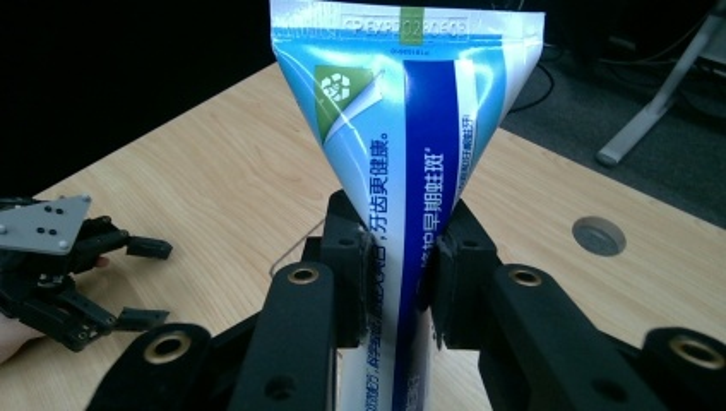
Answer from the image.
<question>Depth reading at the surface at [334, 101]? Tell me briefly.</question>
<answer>Approximately 7.2 centimetres.</answer>
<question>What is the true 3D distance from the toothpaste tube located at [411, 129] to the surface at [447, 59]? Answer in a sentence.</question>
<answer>It's about 1.4 centimetres.</answer>
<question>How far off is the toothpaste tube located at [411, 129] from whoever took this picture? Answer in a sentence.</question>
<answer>It's 7.2 centimetres away.</answer>
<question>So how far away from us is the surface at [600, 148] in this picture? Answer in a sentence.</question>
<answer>It's 132.3 centimetres away.</answer>
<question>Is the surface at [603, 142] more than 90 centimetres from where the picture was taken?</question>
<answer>yes</answer>
